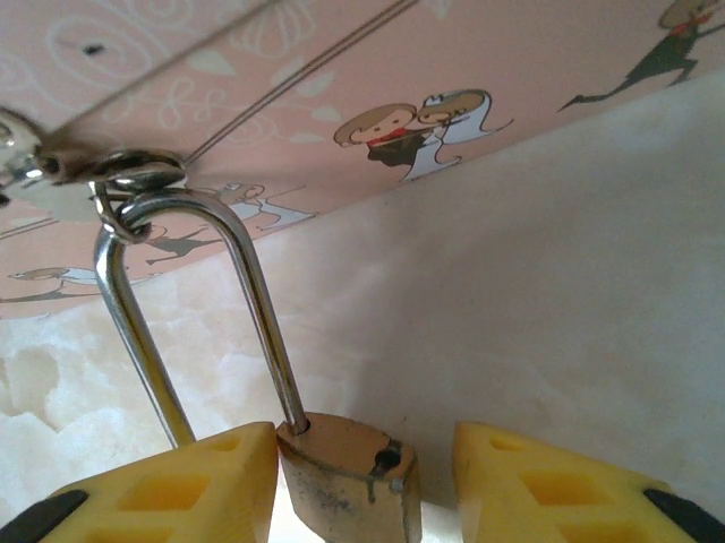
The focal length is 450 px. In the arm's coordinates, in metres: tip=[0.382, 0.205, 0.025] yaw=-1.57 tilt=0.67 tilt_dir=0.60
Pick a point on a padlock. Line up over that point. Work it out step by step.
Padlock: at (346, 468)
Spot straight below the gripper: (365, 444)
Gap right in the image ≈ -0.002 m
Gap up in the image ≈ -0.004 m
Image right, in the arm's axes = (cos(yaw), sin(yaw)) = (cos(-1.57), sin(-1.57)) = (0.001, -1.000)
Image up, in the arm's axes = (-sin(yaw), cos(yaw)) = (1.000, 0.001)
Move = gap right * image right + gap up * image up = -0.002 * (0.001, -1.000) + (-0.004) * (1.000, 0.001) = (-0.004, 0.002) m
Goal = tip + move = (0.382, 0.205) + (-0.004, 0.002) = (0.378, 0.207) m
Distance to move = sqrt((-0.004)^2 + 0.002^2) = 0.004 m
Lined up to begin with (within 0.02 m)? 0.004 < 0.02, so yes
